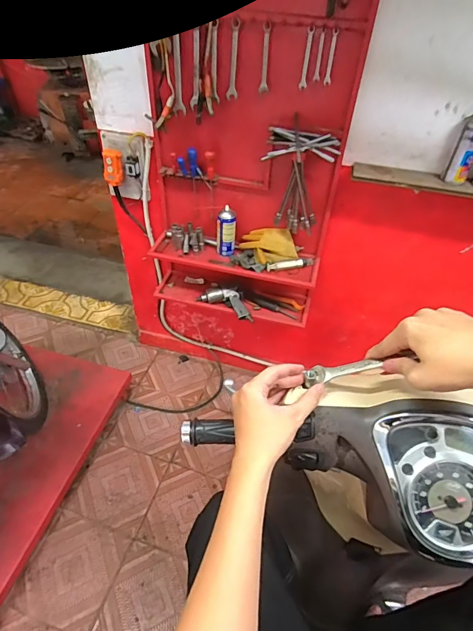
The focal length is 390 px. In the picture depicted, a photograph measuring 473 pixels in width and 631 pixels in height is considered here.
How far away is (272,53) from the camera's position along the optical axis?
991mm

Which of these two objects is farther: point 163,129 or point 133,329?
point 133,329

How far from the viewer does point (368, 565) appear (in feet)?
2.49

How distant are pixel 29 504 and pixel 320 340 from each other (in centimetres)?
125.6

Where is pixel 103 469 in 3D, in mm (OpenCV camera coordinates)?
(-524, 606, 1546)

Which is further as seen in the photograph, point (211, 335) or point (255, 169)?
point (211, 335)

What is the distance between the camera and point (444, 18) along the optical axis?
87.7 cm

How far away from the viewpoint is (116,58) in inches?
43.86

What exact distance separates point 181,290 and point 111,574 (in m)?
1.01

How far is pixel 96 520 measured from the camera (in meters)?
1.42

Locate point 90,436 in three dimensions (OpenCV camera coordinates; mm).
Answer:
(-560, 463, 1499)

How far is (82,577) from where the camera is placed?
129.5 centimetres

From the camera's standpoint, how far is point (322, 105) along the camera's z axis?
3.418ft

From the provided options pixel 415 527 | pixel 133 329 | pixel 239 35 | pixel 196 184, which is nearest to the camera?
pixel 415 527

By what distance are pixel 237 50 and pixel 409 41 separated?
1.366ft

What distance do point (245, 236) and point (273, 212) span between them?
137 mm

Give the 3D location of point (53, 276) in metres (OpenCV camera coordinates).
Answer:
(-1.051, -0.223, 2.246)

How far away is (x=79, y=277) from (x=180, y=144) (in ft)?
4.29

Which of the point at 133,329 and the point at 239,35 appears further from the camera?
the point at 133,329

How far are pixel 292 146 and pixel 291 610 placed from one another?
1.02 meters

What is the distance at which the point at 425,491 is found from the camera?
1.485 ft

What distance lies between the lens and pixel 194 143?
1192 mm

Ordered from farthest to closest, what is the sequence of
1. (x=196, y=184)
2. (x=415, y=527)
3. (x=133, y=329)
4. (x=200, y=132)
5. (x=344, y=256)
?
(x=133, y=329)
(x=344, y=256)
(x=196, y=184)
(x=200, y=132)
(x=415, y=527)
